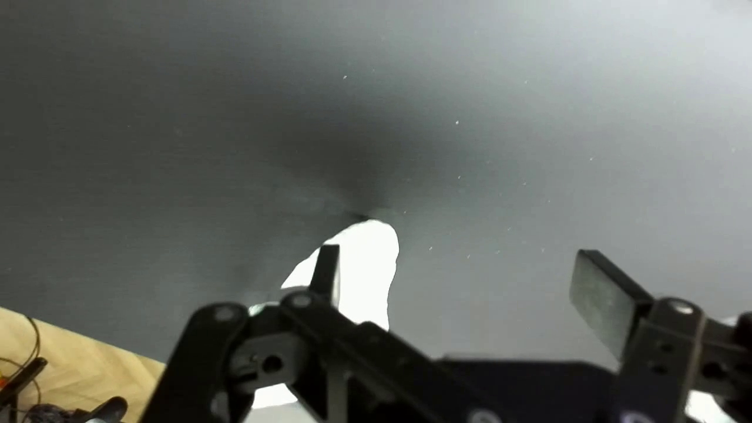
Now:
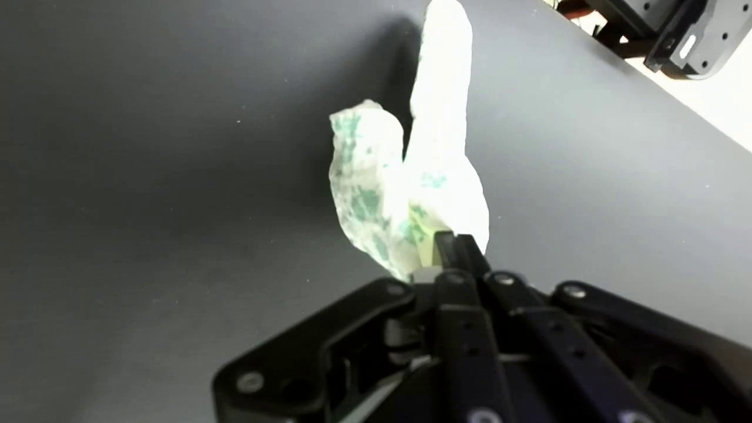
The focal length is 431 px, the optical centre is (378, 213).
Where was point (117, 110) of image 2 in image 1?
[254, 70]
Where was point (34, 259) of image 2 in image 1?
[205, 186]
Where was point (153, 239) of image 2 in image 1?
[283, 173]
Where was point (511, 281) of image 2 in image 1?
on the gripper
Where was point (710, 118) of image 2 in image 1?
out of view
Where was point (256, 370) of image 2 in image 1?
on the gripper
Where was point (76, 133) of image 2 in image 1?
[226, 90]
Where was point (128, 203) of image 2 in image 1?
[265, 144]
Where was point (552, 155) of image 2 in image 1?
[655, 92]
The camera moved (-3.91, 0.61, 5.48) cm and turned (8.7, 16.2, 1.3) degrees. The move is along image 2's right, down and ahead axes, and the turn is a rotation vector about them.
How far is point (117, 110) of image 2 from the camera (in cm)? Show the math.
Same point in image 1: (254, 70)
Lens distortion: small
Corrected for the turn = (254, 70) rotated by (-8.7, -16.2, -1.3) degrees = (112, 131)
Disparity in y = 131 - 110 = 21 px
Pixels from centre = 131 - 213 = -82 px
Depth = (focal length · move down - pixels from centre · move ahead) / disparity = (431 · 0.61 - (-82) · 5.48) / 21 = (262.91 - (-449.36)) / 21 = 712.27 / 21 = 33.9 cm
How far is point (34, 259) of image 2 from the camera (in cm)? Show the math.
Same point in image 1: (205, 186)
Lens distortion: small
Corrected for the turn = (205, 186) rotated by (-8.7, -16.2, -1.3) degrees = (40, 259)
Disparity in x = 40 - 34 = 6 px, too small to triangulate
Depth ≈ 36.7 cm
